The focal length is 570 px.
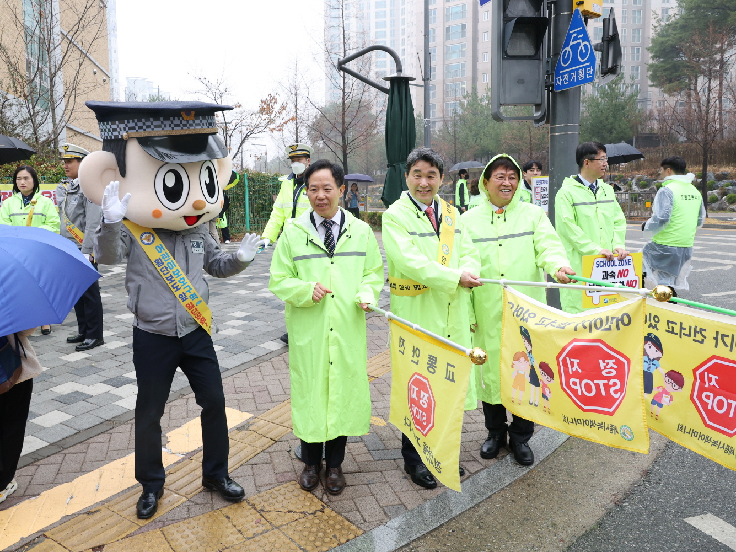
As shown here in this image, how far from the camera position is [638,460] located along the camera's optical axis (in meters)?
4.01

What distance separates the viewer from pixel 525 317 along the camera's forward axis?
340 cm

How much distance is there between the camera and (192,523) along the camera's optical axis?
3189 mm

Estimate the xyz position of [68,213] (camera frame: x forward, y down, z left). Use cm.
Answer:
(641, -70, 339)

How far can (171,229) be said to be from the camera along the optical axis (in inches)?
129

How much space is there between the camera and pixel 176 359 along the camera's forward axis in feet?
10.8

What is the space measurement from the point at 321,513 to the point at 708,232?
19.5 m

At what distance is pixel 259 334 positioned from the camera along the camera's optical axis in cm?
723

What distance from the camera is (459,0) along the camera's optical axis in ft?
260

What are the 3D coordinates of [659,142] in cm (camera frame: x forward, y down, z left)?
(4447, -1038, -2268)

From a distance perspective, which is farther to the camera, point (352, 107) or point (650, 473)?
point (352, 107)

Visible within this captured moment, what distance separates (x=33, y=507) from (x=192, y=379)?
1.21 m

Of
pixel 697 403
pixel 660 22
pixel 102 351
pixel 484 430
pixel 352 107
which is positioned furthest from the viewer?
pixel 660 22

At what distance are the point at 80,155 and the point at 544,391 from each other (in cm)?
533

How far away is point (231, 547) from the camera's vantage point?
9.75ft

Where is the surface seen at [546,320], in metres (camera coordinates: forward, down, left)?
(3.26, 0.25, -1.02)

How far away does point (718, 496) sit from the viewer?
3501 mm

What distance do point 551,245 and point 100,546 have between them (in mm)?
3237

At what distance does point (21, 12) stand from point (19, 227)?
71.5 feet

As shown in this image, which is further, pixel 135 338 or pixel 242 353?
pixel 242 353

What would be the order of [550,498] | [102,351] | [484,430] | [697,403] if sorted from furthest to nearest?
[102,351] → [484,430] → [550,498] → [697,403]

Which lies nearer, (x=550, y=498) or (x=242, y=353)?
(x=550, y=498)

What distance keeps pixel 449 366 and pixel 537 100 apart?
3496 mm
